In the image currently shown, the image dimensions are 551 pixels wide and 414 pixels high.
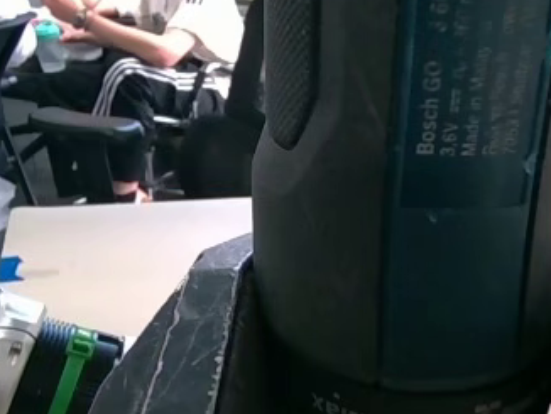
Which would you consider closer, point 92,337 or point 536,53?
point 536,53

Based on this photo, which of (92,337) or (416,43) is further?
(92,337)

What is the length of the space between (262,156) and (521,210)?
0.088 feet

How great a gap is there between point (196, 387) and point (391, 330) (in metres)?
0.02

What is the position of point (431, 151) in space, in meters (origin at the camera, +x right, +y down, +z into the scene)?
(0.014, -0.005, 0.058)

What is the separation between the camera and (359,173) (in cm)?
6.1

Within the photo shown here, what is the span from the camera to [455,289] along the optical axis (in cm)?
6.4

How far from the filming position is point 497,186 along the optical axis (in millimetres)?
60

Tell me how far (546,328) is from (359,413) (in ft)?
0.07

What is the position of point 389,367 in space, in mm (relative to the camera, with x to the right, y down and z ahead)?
(12, 16, 68)

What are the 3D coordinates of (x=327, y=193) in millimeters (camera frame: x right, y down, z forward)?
(5, -1, 63)

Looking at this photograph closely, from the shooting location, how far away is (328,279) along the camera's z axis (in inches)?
2.63

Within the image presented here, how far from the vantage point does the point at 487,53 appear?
5.6 cm

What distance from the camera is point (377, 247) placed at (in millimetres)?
63

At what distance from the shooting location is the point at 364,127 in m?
0.06

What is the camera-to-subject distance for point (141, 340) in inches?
2.75

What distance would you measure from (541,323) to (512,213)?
0.02 metres

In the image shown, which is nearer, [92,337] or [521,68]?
[521,68]

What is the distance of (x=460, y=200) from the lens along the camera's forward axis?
6.0cm

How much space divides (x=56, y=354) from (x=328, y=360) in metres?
0.28
